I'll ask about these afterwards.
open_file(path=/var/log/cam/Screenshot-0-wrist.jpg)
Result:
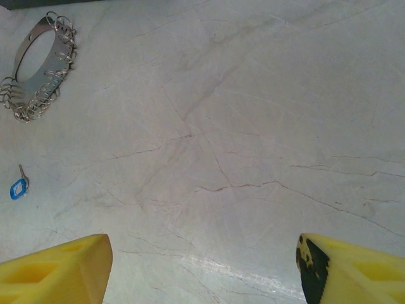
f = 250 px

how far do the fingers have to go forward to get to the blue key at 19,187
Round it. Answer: 0.24 metres
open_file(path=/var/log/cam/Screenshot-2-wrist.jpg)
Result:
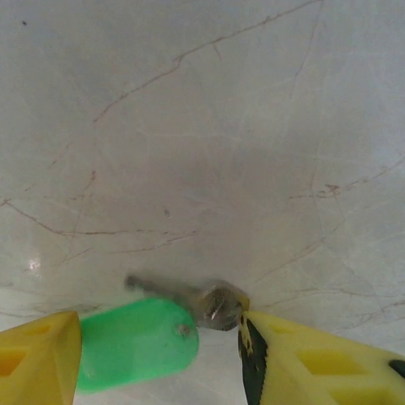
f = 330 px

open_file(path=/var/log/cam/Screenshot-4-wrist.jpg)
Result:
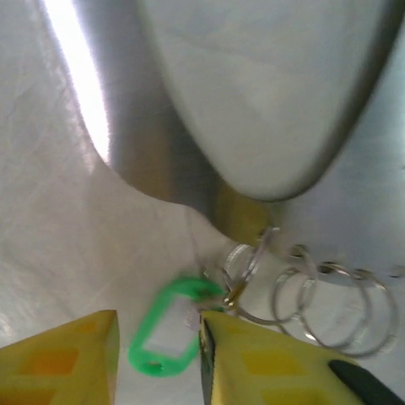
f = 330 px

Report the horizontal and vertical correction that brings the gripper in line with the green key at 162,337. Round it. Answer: Right: 0.00 metres, then down: 0.02 metres
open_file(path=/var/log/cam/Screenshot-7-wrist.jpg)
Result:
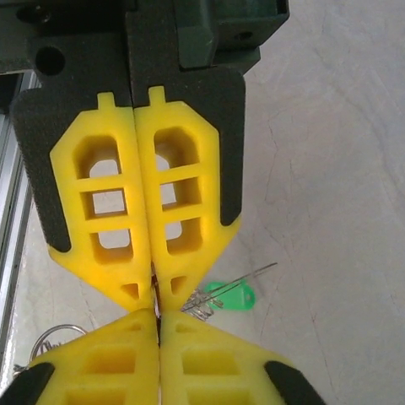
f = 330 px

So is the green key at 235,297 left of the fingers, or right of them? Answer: Right
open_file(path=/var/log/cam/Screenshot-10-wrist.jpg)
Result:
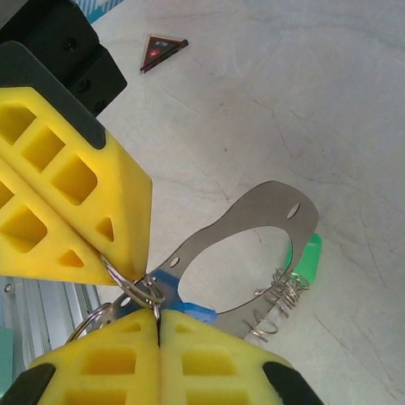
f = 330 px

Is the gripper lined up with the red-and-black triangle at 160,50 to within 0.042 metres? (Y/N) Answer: N
